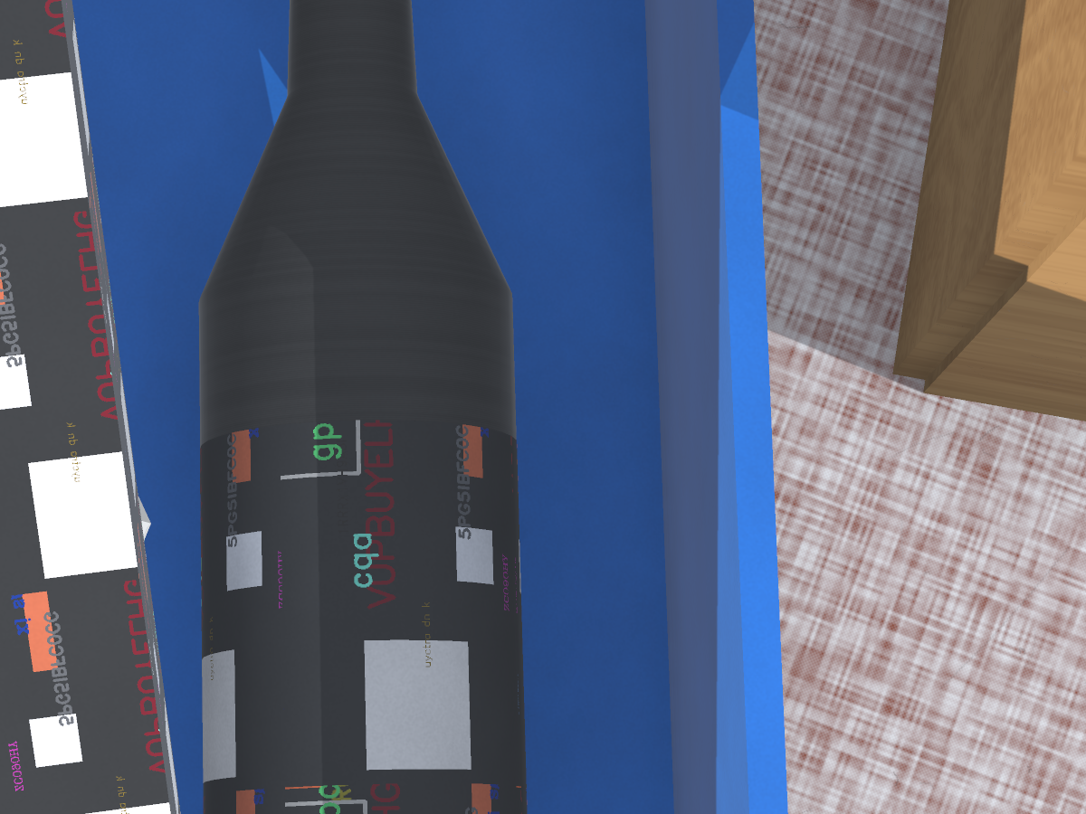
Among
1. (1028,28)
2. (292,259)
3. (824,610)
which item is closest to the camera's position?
(1028,28)

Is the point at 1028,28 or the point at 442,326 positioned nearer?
the point at 1028,28

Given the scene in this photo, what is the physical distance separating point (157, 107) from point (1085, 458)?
25.5 cm

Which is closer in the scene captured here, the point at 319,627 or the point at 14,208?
the point at 14,208

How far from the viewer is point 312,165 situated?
732mm

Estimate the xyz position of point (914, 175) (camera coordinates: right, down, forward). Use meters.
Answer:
(0.097, -0.060, 0.806)

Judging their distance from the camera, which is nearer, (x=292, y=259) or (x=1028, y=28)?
(x=1028, y=28)

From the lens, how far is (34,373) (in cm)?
53.6

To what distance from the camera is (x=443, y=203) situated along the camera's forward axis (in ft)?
2.41

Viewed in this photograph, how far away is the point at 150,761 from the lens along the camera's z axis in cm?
56.1

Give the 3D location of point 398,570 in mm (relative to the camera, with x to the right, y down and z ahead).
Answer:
(-33, 37, 703)

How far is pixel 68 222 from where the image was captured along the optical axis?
0.53 meters

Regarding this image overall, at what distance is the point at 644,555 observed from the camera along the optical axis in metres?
0.78

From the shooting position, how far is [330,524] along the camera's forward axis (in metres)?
0.70

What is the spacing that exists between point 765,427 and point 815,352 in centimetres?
18.0

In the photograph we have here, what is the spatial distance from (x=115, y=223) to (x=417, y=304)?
0.368 ft

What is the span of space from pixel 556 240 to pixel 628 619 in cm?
9.9

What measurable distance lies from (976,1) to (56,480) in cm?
31.2

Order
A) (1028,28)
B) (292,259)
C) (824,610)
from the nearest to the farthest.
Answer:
(1028,28), (292,259), (824,610)

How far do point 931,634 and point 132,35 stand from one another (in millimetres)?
256

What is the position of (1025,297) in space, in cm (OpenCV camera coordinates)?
(10.6, -2.4, 67.8)

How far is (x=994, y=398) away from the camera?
2.585 feet

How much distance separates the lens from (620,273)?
79.5 cm
